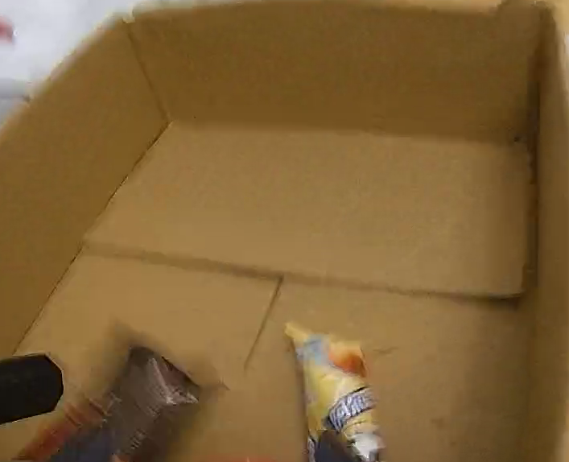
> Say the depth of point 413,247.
32.0cm
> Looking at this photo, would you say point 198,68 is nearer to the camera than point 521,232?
no
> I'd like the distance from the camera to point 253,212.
36.6cm
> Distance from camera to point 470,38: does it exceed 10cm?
yes
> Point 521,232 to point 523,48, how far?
10.5cm
